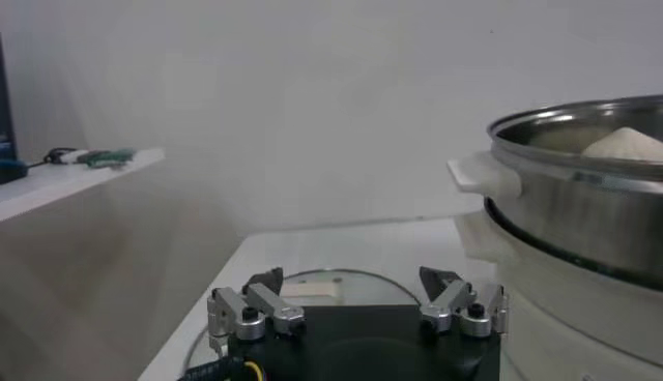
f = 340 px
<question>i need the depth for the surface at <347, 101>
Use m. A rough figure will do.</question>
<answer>0.62</answer>
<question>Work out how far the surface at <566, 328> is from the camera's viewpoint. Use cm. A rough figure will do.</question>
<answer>25</answer>
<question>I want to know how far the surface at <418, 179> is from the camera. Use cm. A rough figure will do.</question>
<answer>65</answer>
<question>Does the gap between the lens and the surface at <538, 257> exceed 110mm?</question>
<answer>yep</answer>
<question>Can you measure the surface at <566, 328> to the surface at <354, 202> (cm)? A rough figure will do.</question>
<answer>46</answer>
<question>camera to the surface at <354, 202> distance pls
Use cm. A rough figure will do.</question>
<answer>68</answer>
